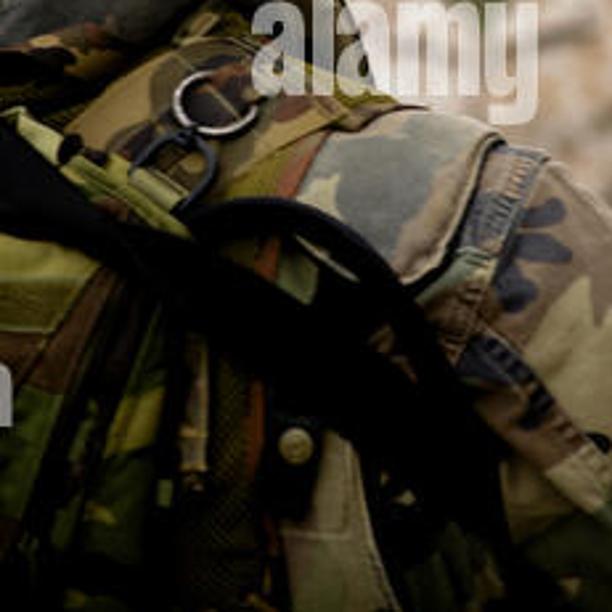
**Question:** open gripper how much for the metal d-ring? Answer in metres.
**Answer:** ~0.04 metres

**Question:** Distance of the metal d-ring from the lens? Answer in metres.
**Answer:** ~1.44 metres

